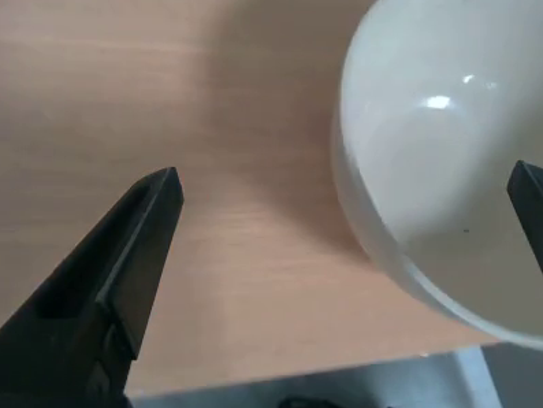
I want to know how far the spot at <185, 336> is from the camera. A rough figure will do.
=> ~20cm
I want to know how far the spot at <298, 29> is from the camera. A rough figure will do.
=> ~24cm
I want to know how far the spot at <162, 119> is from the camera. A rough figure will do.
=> ~22cm
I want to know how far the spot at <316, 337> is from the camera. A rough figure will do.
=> ~21cm
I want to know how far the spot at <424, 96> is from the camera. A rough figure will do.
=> ~22cm
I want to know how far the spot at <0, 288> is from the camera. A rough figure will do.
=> ~19cm
